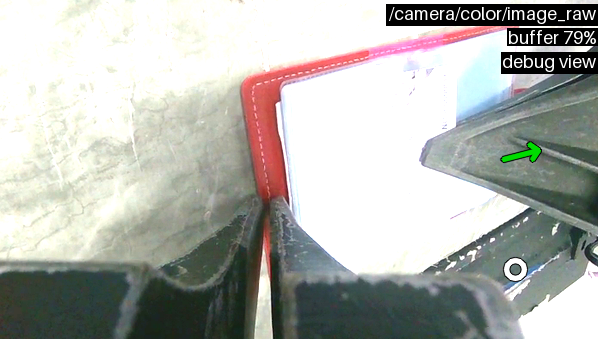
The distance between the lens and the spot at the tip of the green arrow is 6.2 inches.
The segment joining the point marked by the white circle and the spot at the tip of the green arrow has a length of 7.3 inches.
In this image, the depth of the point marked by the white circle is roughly 12.0 inches.
